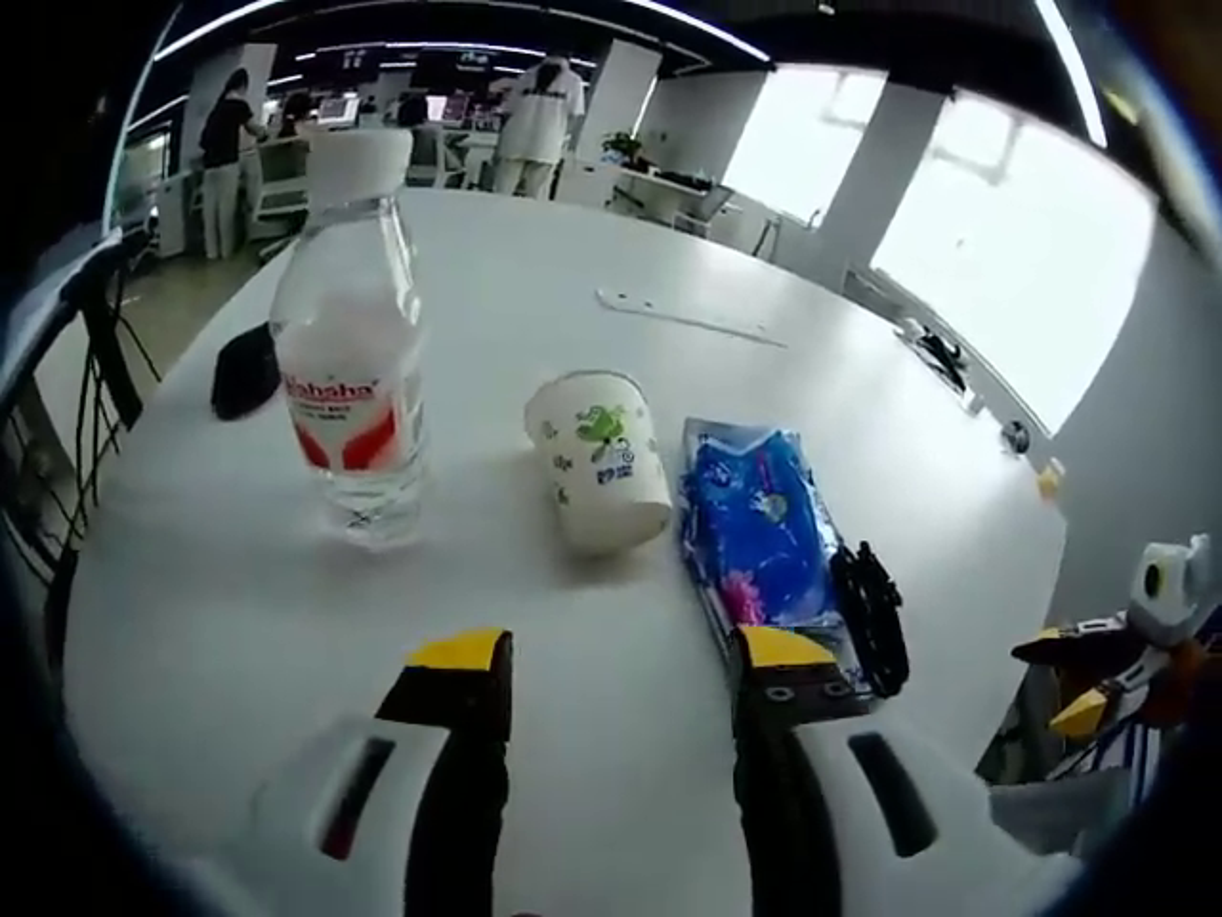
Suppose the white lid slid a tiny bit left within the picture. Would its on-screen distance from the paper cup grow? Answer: yes
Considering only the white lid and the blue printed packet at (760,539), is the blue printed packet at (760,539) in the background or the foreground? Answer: the background
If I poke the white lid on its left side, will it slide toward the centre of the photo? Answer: yes
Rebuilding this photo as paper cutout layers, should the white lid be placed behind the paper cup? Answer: no
